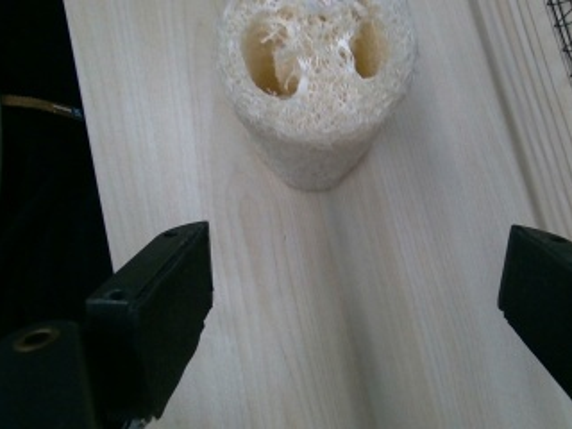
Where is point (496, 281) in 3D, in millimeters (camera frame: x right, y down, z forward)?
(100, 32, 177)

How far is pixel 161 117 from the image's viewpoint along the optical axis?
0.203 meters

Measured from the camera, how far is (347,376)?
0.179 m

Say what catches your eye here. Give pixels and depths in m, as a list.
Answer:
- sponge [315, 84]: 0.114 m

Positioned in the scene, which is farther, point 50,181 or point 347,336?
point 50,181

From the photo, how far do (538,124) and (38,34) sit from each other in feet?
1.208

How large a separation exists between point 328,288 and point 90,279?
0.188 meters

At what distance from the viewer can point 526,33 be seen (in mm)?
189

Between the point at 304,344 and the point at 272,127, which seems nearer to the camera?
the point at 272,127

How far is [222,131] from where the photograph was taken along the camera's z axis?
199 millimetres

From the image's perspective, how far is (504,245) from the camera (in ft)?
0.586

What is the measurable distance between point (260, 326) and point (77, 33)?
0.591 feet

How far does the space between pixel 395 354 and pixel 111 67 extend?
204 millimetres

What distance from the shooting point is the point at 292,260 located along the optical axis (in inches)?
7.41

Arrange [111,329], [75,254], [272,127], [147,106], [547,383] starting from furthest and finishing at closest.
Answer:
[75,254] → [147,106] → [547,383] → [272,127] → [111,329]

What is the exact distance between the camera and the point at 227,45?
0.117 m

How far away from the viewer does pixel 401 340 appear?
17.9 cm

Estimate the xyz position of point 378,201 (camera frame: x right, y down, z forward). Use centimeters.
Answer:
(4.5, -0.7, 18.7)
